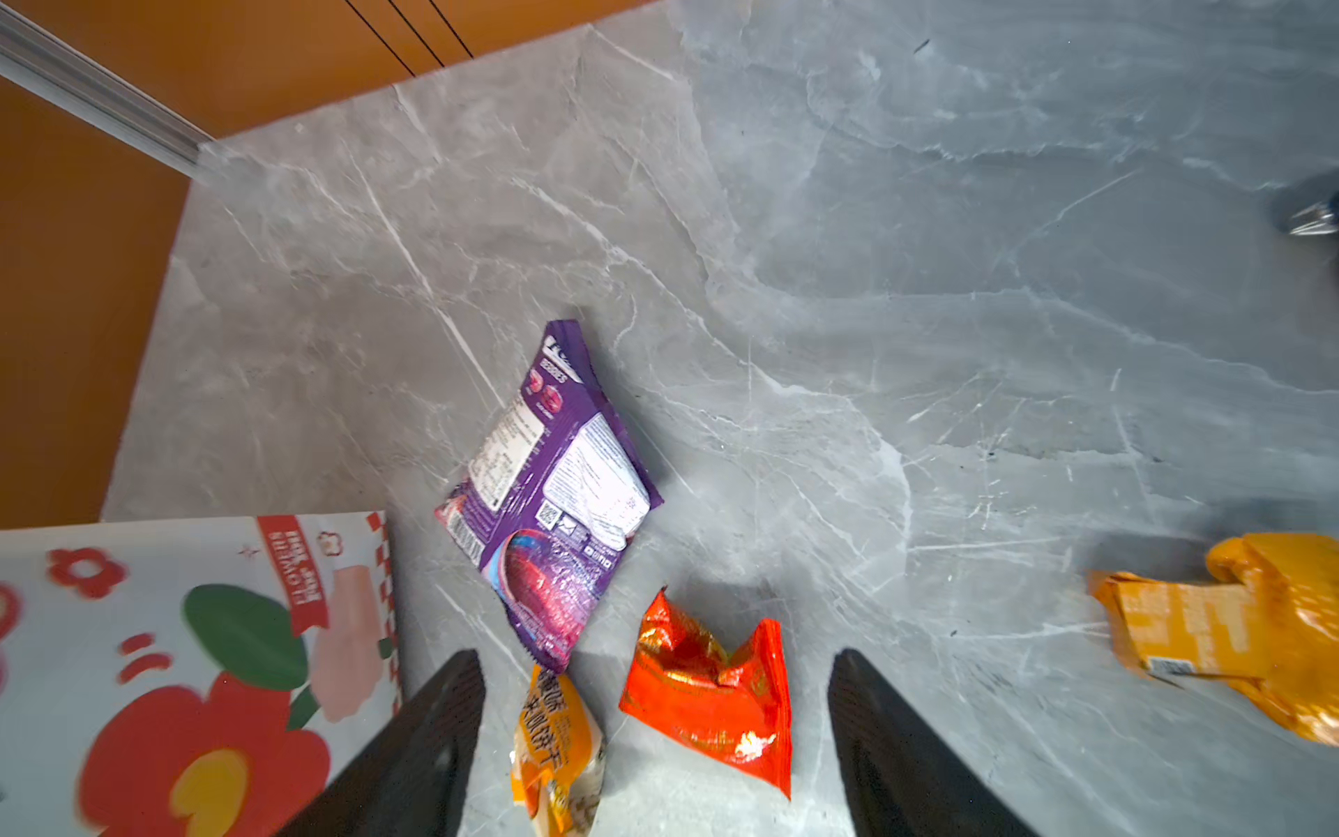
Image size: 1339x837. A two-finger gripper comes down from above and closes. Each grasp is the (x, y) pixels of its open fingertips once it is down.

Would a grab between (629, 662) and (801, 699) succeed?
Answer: Yes

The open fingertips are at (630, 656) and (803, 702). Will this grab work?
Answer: Yes

